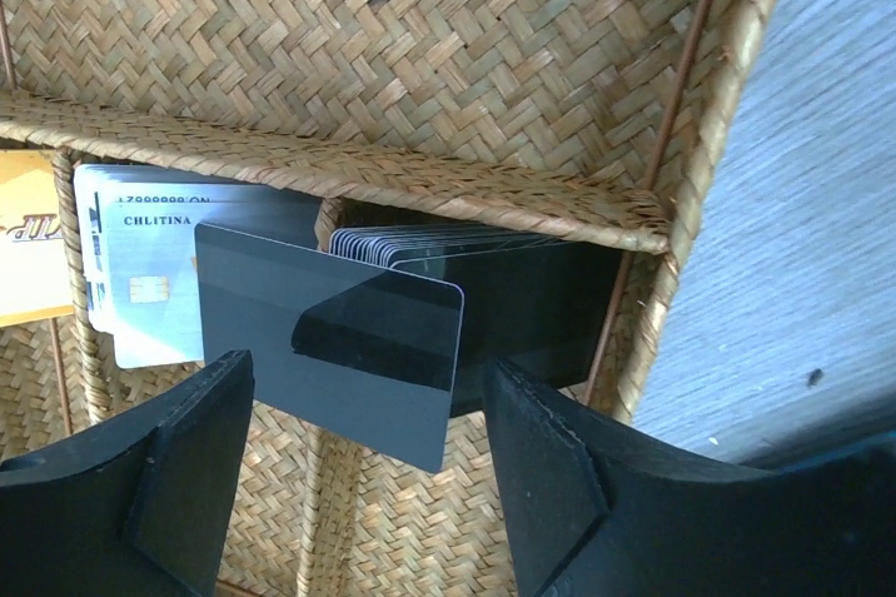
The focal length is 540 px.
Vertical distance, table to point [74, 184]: 0.050 m
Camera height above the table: 0.182 m
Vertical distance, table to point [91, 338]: 0.049 m
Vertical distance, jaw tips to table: 0.056 m
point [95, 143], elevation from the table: 0.053 m
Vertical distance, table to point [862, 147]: 0.000 m
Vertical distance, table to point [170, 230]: 0.049 m
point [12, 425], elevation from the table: 0.017 m
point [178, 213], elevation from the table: 0.047 m
